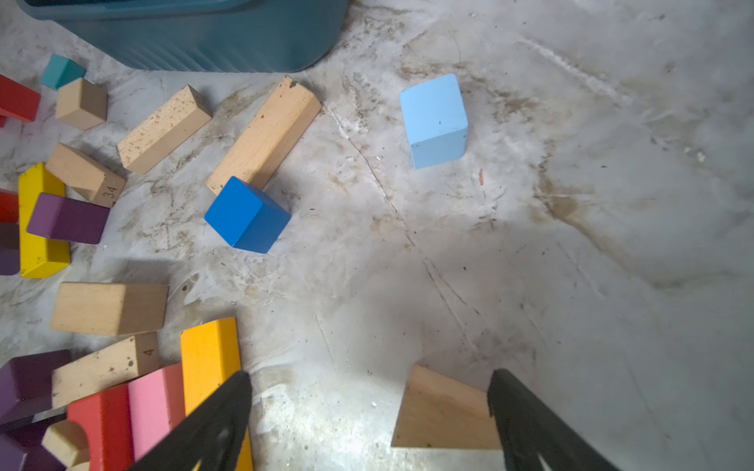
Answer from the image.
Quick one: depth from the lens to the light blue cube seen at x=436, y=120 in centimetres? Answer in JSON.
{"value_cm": 13.0}

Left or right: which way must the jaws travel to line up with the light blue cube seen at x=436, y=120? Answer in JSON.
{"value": "right"}

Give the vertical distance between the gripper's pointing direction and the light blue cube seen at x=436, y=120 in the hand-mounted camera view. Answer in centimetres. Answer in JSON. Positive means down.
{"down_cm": -7.6}

